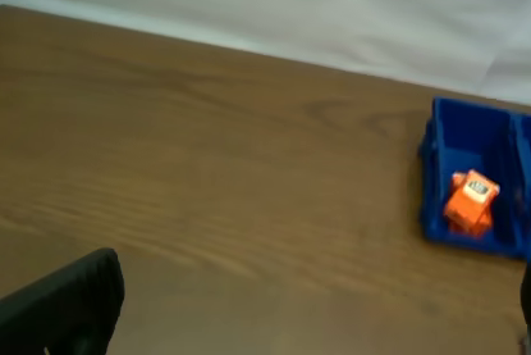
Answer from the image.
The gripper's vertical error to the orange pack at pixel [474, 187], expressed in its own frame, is 19 cm down.
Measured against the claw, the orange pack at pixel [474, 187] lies right.
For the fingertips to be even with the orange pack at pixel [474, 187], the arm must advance 32 cm.
